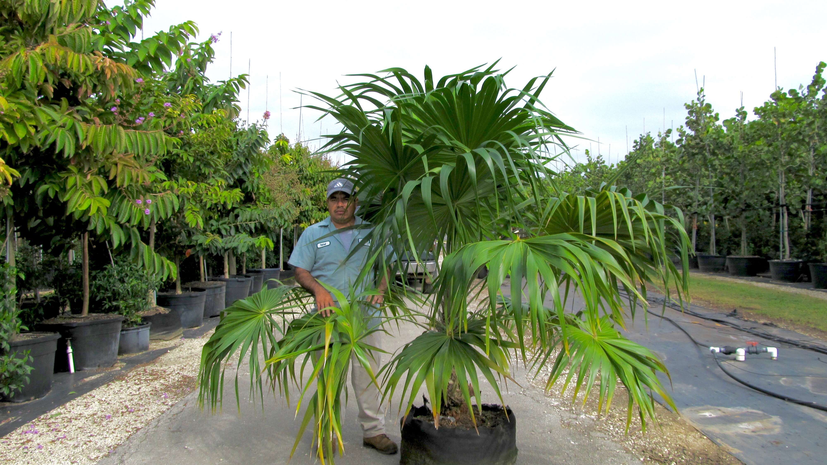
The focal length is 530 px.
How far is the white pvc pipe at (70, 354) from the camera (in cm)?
557.0
